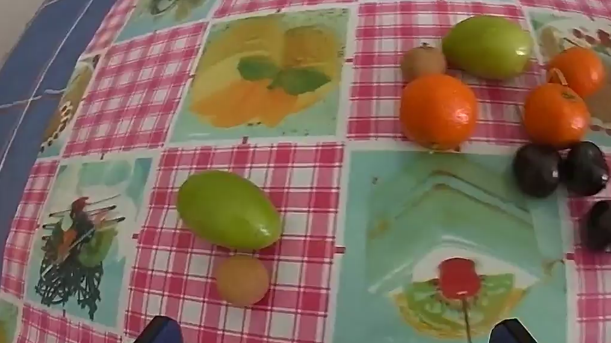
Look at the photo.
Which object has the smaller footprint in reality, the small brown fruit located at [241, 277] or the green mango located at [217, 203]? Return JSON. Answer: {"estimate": "small brown fruit"}
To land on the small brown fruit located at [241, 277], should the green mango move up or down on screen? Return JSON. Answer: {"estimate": "down"}
